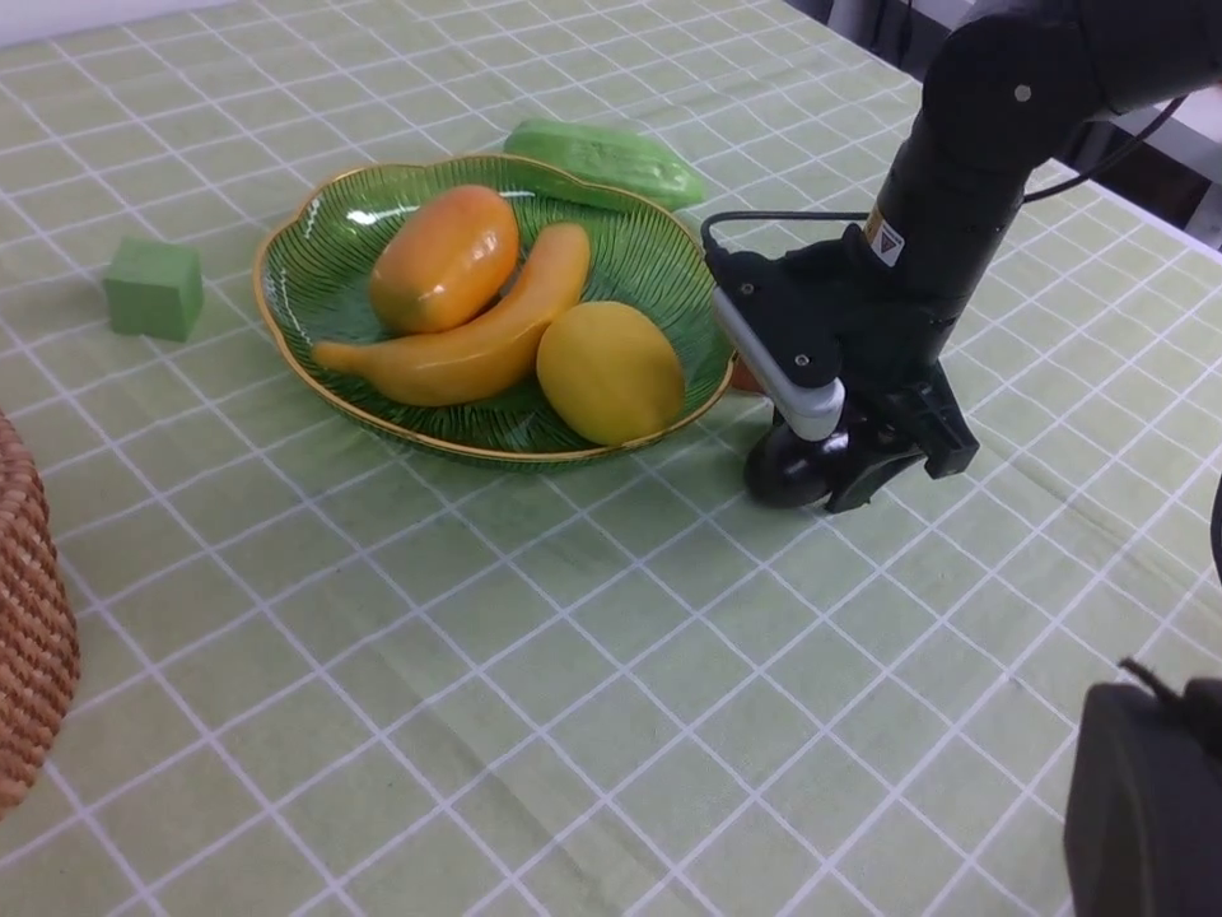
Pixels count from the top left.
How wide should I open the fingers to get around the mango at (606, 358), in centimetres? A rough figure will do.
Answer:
6 centimetres.
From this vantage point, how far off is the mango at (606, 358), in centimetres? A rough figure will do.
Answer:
55 centimetres.
